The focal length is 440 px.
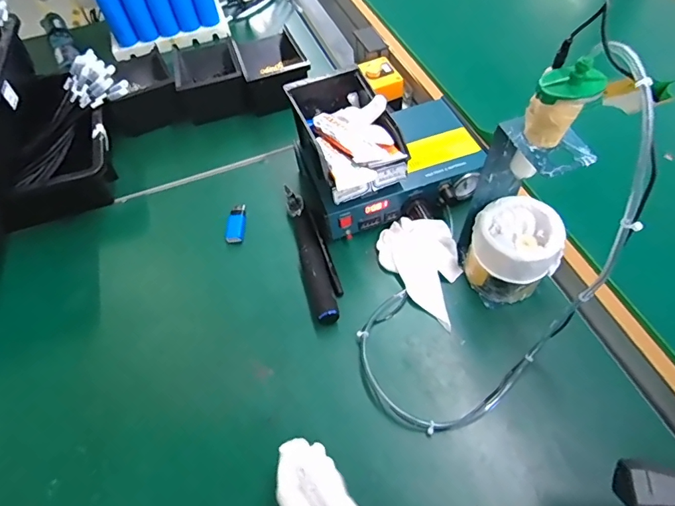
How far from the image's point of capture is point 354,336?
1.656ft

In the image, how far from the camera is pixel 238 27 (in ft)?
3.142

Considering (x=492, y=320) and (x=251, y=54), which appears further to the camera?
(x=251, y=54)

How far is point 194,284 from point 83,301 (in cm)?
14.0

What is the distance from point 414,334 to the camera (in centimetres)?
50.4

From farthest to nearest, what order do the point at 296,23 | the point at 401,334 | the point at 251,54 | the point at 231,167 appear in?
the point at 296,23 → the point at 251,54 → the point at 231,167 → the point at 401,334

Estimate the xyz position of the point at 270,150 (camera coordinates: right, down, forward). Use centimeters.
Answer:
(-10.3, -15.7, 68.0)

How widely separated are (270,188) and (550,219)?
370mm

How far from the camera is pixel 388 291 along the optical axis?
1.759ft

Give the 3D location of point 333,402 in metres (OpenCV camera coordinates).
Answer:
(-0.004, 0.160, 0.475)

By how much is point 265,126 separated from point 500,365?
1.601 ft

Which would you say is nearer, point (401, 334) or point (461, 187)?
point (401, 334)

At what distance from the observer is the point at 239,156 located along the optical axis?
687 mm

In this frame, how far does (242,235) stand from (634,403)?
488mm

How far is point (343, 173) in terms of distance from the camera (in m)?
0.486

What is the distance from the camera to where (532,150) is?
1.212ft

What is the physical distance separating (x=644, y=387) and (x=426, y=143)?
1.202 feet

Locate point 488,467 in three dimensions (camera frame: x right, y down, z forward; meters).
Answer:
(0.144, 0.205, 0.422)

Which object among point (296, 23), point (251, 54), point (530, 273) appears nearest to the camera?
point (530, 273)

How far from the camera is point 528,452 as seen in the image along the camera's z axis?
425 millimetres

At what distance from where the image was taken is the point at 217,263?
1.945 ft

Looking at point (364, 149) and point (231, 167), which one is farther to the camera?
point (231, 167)
